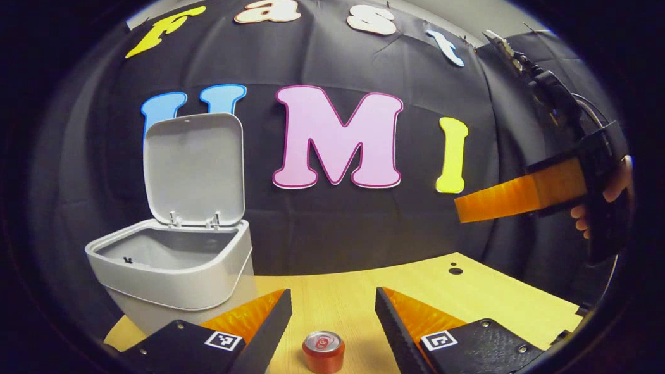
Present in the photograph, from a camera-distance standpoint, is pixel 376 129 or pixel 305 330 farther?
pixel 376 129

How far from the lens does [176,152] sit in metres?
0.256

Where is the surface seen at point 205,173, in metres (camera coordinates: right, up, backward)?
(-0.202, 0.027, -0.277)

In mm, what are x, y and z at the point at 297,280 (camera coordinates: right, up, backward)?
(-110, -326, -555)

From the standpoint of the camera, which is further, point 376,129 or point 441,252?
point 441,252

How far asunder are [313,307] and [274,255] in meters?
0.209

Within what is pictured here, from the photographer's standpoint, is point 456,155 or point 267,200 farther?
point 456,155

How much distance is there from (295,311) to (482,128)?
969 mm

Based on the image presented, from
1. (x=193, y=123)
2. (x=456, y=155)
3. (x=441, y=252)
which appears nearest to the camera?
(x=193, y=123)

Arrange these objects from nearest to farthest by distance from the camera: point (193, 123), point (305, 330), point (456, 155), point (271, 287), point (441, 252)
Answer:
1. point (193, 123)
2. point (305, 330)
3. point (271, 287)
4. point (456, 155)
5. point (441, 252)

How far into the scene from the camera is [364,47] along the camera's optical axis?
499 mm

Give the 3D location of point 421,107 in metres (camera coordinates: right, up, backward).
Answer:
(0.279, 0.291, -0.555)

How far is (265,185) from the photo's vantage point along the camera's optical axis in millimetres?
500

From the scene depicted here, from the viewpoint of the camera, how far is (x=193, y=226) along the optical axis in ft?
0.914

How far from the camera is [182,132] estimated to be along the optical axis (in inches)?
9.92

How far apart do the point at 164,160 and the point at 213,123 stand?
114 millimetres

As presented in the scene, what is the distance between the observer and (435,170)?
596 millimetres

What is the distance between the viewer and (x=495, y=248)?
700 millimetres

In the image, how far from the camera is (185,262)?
0.936ft

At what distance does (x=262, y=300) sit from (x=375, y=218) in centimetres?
50.5

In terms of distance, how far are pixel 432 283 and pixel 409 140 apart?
19.79 inches

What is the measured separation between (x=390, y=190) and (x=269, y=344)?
1.789 ft

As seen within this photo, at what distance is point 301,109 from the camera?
48.3 centimetres
